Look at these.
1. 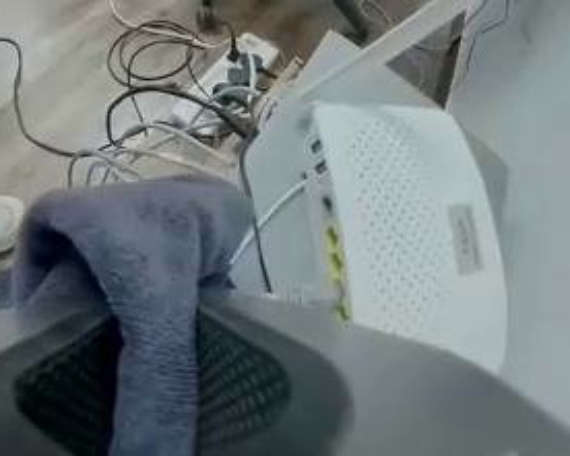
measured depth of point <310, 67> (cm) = 23.2
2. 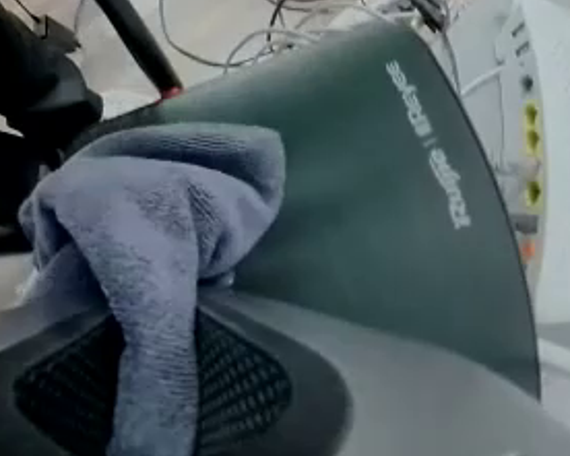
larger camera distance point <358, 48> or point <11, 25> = point <11, 25>
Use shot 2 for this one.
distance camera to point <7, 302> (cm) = 50.3
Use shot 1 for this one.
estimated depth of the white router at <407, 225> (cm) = 18.6
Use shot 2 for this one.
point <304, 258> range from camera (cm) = 12.2
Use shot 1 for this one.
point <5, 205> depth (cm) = 39.9
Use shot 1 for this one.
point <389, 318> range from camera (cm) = 17.4
